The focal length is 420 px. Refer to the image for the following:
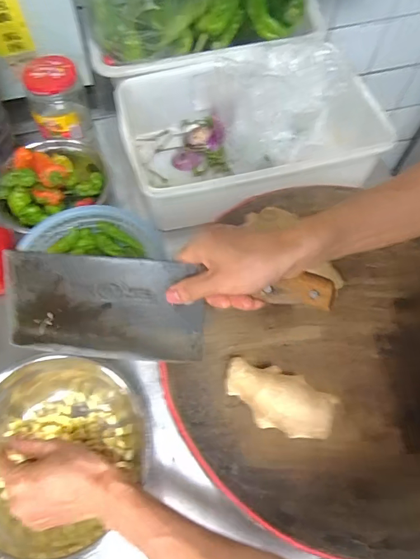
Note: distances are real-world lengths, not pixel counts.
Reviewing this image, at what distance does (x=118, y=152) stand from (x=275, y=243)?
51.1 centimetres

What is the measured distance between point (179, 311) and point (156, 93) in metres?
0.45

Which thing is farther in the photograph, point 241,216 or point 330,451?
point 241,216

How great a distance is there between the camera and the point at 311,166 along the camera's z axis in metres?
0.57

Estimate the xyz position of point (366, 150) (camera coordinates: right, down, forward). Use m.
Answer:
(0.207, -0.174, 0.588)

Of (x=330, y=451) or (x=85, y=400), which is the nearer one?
(x=330, y=451)

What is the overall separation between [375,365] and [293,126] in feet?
1.13

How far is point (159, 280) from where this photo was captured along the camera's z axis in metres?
0.39

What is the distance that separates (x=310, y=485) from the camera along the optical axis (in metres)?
0.43

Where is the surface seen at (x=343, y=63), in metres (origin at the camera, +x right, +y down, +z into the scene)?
(0.179, -0.296, 0.593)

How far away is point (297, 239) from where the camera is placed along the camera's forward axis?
1.100ft

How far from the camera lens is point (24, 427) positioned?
0.50 meters

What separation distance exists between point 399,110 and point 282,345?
115.1 centimetres

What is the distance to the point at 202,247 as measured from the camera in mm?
362

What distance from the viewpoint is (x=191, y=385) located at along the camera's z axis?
46.6 cm

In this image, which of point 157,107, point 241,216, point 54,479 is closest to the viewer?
point 54,479

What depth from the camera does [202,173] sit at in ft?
2.23

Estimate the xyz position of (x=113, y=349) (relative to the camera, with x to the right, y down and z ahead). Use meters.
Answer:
(-0.095, 0.069, 0.405)

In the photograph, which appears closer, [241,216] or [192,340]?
[192,340]

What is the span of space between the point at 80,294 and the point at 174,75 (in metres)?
0.44

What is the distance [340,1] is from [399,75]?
33.2 cm

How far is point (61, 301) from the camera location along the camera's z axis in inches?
15.46

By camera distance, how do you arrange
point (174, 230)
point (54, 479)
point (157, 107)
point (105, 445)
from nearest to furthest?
1. point (54, 479)
2. point (105, 445)
3. point (174, 230)
4. point (157, 107)
